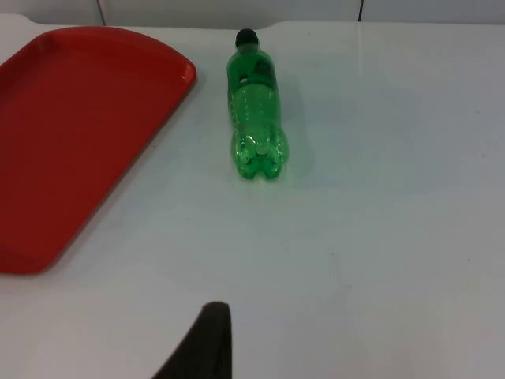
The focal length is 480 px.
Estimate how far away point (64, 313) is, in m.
0.42
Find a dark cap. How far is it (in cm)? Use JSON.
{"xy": [246, 35], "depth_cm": 62.2}
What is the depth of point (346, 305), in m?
0.41
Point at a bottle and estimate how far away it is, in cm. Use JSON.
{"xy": [260, 149], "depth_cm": 47.8}
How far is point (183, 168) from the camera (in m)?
0.53
